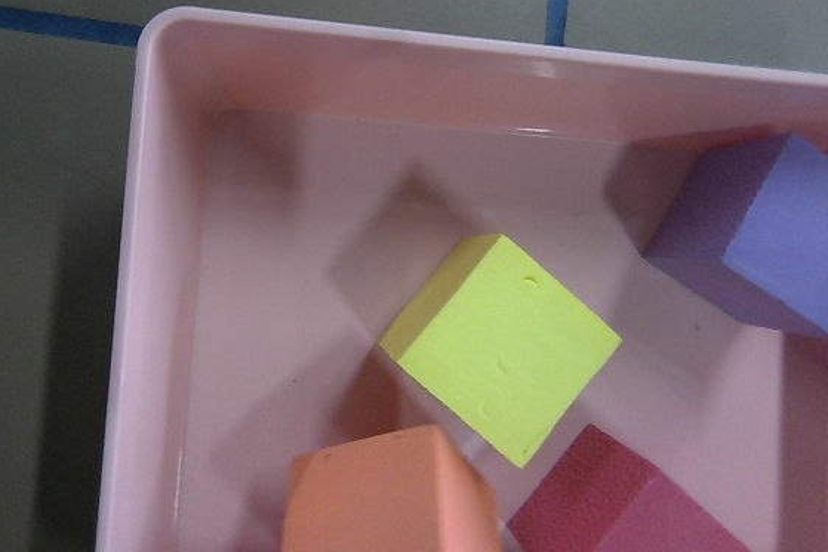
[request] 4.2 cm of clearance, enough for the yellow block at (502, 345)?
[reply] no
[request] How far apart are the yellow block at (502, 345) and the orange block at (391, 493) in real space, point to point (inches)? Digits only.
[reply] 2.6
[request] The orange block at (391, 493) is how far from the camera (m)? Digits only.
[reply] 0.228
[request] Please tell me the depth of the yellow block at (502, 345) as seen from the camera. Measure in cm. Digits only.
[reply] 25.6
